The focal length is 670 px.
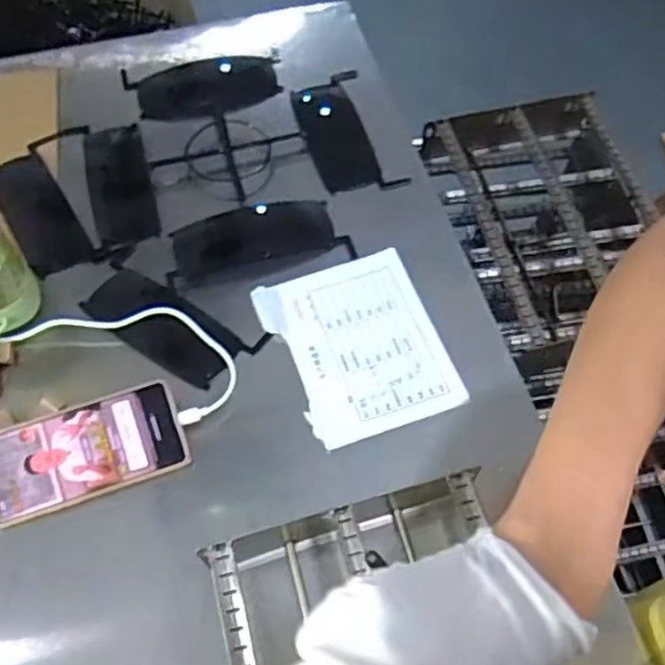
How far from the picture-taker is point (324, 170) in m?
0.714

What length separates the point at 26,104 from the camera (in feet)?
2.667

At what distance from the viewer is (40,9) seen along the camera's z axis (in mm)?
1778

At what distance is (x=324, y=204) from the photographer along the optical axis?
688 mm

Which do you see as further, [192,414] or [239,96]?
[239,96]

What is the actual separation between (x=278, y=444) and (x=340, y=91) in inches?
20.24

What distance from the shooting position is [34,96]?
2.686ft

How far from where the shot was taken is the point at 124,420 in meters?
0.549

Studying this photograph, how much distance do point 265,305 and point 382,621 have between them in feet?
1.334

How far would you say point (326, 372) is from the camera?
58.1 cm

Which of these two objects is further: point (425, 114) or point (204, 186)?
point (425, 114)

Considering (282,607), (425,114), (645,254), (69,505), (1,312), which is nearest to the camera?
(645,254)

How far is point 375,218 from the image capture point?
2.240 feet

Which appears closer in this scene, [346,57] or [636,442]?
[636,442]

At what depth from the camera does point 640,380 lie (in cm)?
30.2

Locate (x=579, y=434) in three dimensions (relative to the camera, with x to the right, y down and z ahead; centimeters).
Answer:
(11.0, 4.5, 28.9)

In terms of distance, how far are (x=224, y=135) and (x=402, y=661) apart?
1.969 ft

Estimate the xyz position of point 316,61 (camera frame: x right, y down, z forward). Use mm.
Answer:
(-15, -299, 806)

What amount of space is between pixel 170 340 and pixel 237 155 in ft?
0.671

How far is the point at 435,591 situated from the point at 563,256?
1.852 ft

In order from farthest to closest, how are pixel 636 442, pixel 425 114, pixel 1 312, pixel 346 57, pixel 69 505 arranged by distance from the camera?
pixel 425 114
pixel 346 57
pixel 1 312
pixel 69 505
pixel 636 442

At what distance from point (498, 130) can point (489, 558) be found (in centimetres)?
63.6

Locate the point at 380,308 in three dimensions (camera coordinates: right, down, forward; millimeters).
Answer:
(45, -19, 617)
